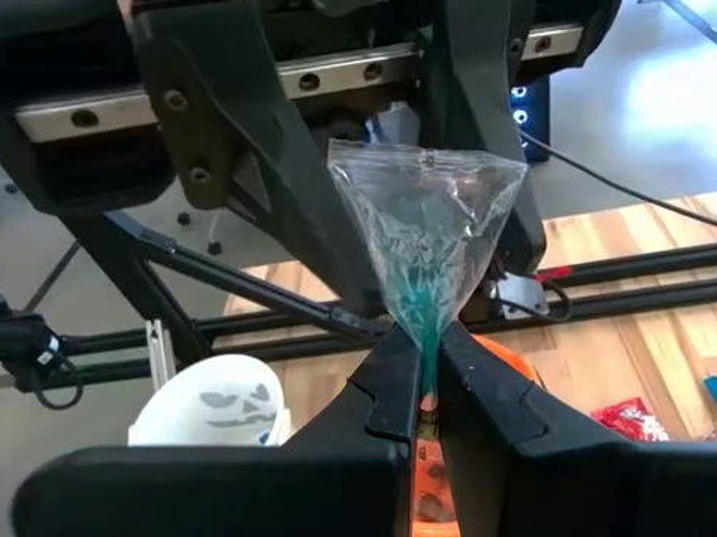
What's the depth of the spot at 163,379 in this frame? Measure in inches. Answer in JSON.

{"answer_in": 22.8}

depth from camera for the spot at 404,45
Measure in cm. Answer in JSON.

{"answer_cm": 14.3}

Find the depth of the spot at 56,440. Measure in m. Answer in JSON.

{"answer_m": 1.780}

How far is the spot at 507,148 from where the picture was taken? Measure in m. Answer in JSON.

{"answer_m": 0.112}

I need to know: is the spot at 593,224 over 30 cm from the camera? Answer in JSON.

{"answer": true}

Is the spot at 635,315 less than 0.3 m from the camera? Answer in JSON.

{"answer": false}

